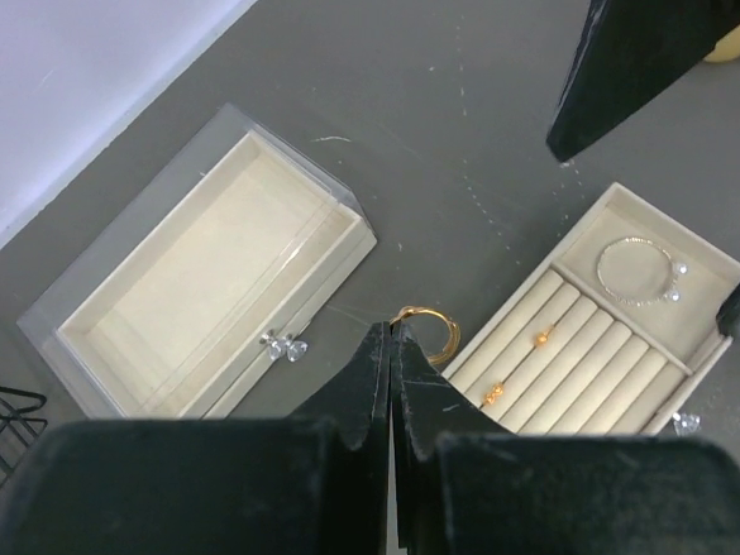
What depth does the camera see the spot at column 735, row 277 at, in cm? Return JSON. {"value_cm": 35.2}
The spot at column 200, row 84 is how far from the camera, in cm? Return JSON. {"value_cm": 53.7}
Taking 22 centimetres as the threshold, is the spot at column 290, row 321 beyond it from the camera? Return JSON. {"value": true}
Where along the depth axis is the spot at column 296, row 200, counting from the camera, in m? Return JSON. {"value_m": 0.416}
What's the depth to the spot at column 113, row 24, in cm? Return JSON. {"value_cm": 49.0}
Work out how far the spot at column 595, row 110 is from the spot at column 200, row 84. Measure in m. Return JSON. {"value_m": 0.478}
